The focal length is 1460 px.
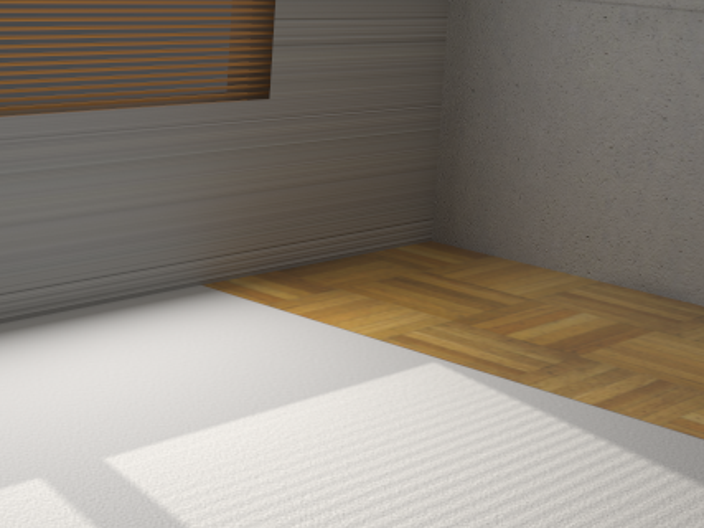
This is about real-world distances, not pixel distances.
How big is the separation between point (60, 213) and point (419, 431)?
1.48 meters

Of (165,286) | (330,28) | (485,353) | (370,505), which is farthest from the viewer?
(330,28)

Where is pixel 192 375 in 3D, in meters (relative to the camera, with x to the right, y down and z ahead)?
(-0.47, 0.32, 4.30)

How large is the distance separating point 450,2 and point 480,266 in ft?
3.68

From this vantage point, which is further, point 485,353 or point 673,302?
point 673,302

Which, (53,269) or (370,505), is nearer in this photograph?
(370,505)

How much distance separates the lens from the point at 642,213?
570 cm

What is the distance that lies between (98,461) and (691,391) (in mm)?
1879

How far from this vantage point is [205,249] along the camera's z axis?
17.4 ft

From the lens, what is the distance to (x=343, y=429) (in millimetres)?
3956

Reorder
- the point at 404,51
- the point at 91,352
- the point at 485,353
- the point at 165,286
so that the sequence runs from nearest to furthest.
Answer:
1. the point at 91,352
2. the point at 485,353
3. the point at 165,286
4. the point at 404,51

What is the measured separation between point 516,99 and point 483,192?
0.42 metres

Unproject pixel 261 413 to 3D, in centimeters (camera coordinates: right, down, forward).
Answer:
(-25, 40, 403)

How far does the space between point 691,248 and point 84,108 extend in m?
2.32

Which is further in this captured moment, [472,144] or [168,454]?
[472,144]

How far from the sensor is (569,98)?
5.83 metres

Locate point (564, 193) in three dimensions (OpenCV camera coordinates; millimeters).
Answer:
(847, -285, 5910)

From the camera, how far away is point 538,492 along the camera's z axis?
143 inches

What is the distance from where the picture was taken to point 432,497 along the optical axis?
11.7 feet

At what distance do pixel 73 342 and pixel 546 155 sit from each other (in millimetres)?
2271

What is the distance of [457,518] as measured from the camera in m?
3.44

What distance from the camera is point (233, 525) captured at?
10.8 feet

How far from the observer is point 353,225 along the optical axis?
594cm
